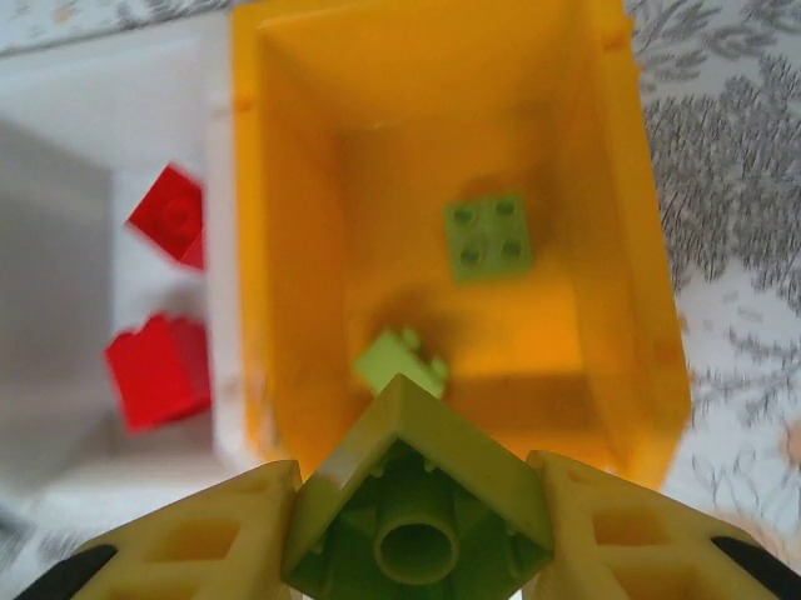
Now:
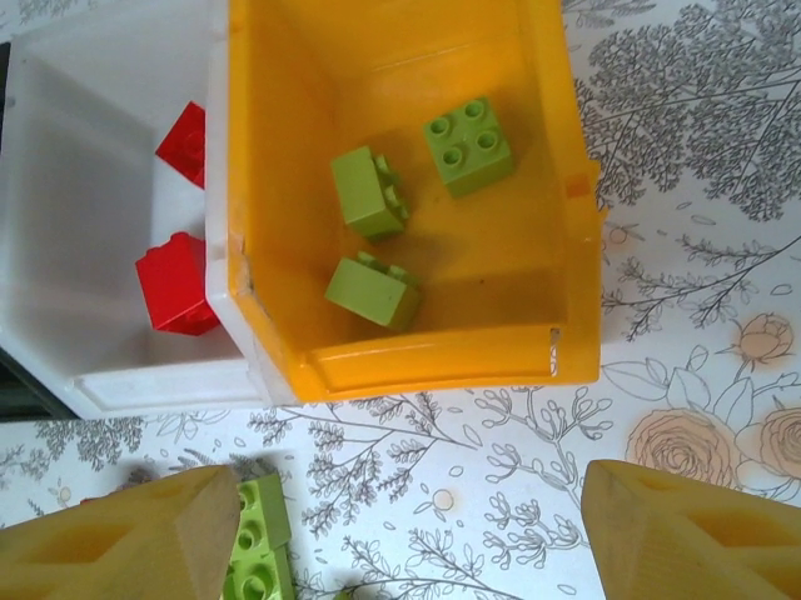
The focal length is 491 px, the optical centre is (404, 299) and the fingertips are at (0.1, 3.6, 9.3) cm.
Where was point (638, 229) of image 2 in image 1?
[684, 319]
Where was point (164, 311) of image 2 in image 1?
[142, 411]
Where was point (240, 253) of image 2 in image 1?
[261, 400]
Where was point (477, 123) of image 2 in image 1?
[505, 222]
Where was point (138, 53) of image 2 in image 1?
[104, 102]
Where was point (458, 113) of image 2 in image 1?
[487, 204]
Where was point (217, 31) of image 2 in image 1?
[217, 104]
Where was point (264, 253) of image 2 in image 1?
[286, 381]
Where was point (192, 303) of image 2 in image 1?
[177, 403]
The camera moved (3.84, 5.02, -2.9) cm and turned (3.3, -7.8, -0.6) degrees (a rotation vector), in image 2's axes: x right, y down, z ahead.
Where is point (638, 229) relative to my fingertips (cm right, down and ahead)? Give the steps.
Match in image 1: (684, 319)
Lens distortion: small
Corrected for the turn = (684, 319) rotated by (-3.3, 7.8, 0.6) degrees = (782, 354)
Shift in x = 782 - 638 = 144 px
Pixels from centre = 782 - 404 = 378 px
Depth = (focal length * move right - pixels from centre * move ahead) / shift = (491 * 3.84 - 378 * (-2.9)) / 144 = (1885.44 - (-1096.2)) / 144 = 2981.64 / 144 = 20.7 cm
Right of the camera = (x - centre x) * depth / focal length = (638 - 404) * 20.7 / 491 = 9.9 cm
Down from the camera = (y - centre y) * depth / focal length = (229 - 299) * 20.7 / 491 = -3.0 cm
Offset = (right, down, depth) - fingertips = (9.9, -3.0, 20.7) - (0.1, 3.6, 9.3) = (9.8, -6.6, 11.4) cm
If I closed now, would that point be between the fingertips? no
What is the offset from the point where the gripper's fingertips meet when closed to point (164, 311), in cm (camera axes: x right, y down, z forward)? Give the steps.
Match in image 1: (142, 411)
Lens distortion: small
Corrected for the turn = (142, 411) rotated by (-3.3, 7.8, 0.6) degrees = (218, 431)
Shift in y = 431 - 311 = 120 px
Pixels from centre = 431 - 299 = 132 px
Depth = (focal length * move down - pixels from centre * move ahead) / shift = (491 * 5.02 - 132 * (-2.9)) / 120 = (2464.82 - (-382.8)) / 120 = 2847.62 / 120 = 23.7 cm
Right of the camera = (x - centre x) * depth / focal length = (164 - 404) * 23.7 / 491 = -11.6 cm
Down from the camera = (y - centre y) * depth / focal length = (311 - 299) * 23.7 / 491 = 0.6 cm
Offset = (right, down, depth) - fingertips = (-11.6, 0.6, 23.7) - (0.1, 3.6, 9.3) = (-11.7, -3.0, 14.4) cm
If I closed now, would that point be between the fingertips? no
